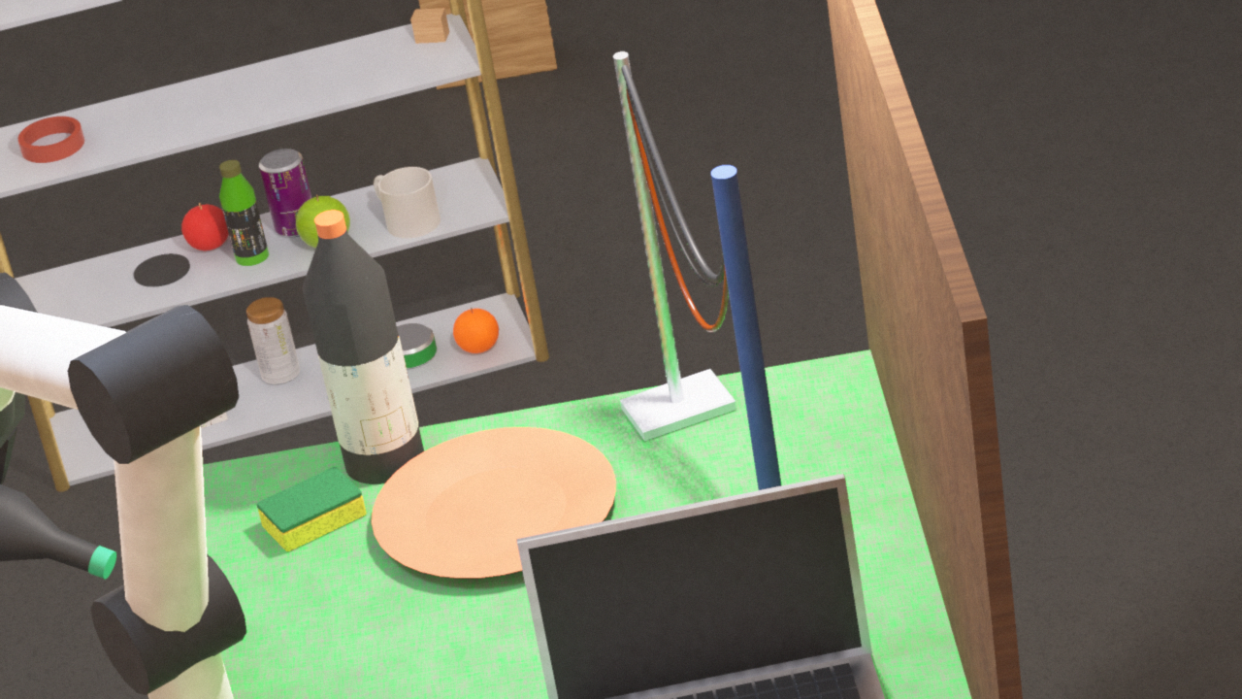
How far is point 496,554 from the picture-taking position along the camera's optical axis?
10.363 ft

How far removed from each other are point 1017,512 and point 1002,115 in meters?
1.098

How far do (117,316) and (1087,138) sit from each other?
5.349 ft

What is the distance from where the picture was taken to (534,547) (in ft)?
9.350

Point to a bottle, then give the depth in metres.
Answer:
(360, 355), 3.208 metres

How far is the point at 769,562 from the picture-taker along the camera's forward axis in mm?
2882

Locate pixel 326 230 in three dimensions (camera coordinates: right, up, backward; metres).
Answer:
(-0.303, 0.122, -3.155)

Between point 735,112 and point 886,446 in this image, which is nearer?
point 886,446

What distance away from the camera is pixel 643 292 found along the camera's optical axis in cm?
487.0

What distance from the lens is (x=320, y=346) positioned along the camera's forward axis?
321.9cm

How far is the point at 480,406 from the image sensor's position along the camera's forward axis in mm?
4672

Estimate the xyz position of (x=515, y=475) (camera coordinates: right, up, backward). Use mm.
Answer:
(-112, -134, -3270)

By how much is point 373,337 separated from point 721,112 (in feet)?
7.184

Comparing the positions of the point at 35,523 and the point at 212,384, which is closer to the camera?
the point at 212,384

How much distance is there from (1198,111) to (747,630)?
242.4 cm

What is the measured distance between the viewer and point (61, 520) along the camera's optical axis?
4581 mm

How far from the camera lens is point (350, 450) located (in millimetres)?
3286

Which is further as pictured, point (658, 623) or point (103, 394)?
point (658, 623)
